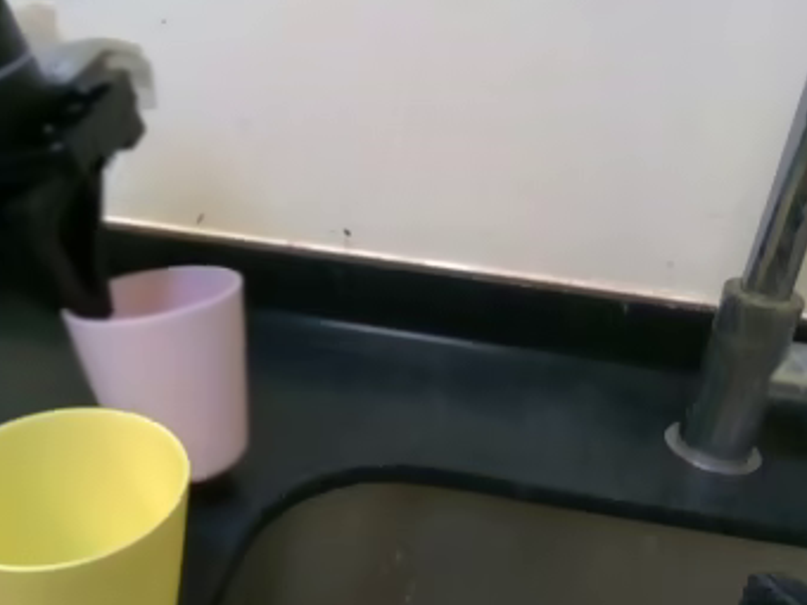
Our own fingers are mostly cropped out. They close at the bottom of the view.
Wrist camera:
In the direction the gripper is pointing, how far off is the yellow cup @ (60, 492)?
~14.3 cm
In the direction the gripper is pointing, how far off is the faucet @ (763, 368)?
~26.4 cm
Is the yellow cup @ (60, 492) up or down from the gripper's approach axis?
down
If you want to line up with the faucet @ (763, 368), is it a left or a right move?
right
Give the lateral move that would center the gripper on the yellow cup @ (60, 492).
left by 10.8 cm
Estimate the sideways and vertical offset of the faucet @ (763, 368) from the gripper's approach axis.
right by 19.9 cm, then down by 12.6 cm
